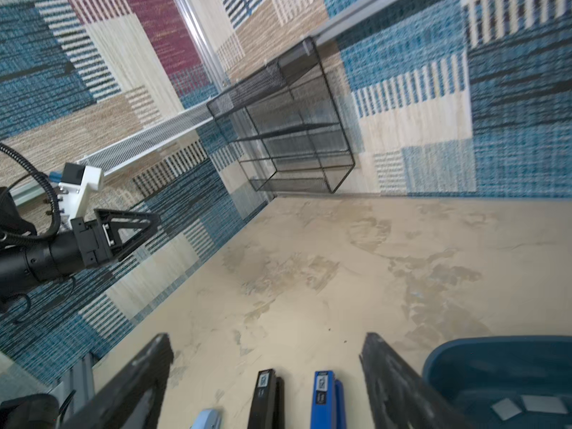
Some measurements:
The distance between the camera and the blue stapler seen at x=324, y=397 comes out to 28.7 centimeters.
The actual distance between the black stapler seen at x=267, y=397 and the blue stapler seen at x=324, y=397 is close to 7.4 centimeters.
Between the spot at x=26, y=87 and the black stapler seen at x=267, y=397, the one closer to the camera is the black stapler seen at x=267, y=397.
Ranking the spot at x=479, y=297 and the spot at x=532, y=383 by depth, the farther comes out as the spot at x=479, y=297.
